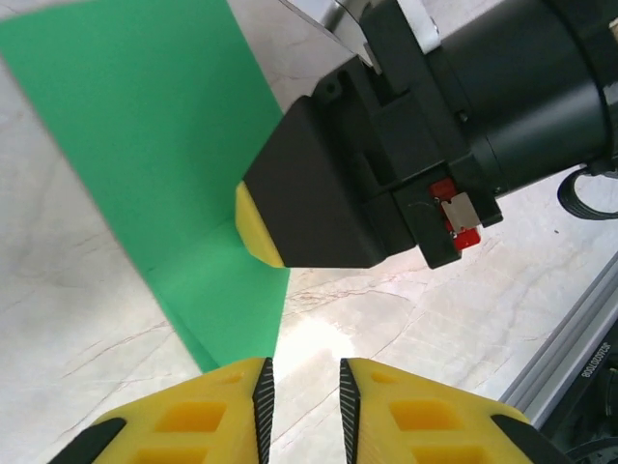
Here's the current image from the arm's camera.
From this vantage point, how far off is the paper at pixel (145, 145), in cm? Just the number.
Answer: 15.8
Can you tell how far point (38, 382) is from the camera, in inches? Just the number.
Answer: 5.4
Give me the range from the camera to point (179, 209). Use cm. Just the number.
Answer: 16.4
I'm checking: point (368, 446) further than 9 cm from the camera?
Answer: no
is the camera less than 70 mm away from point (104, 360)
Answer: no
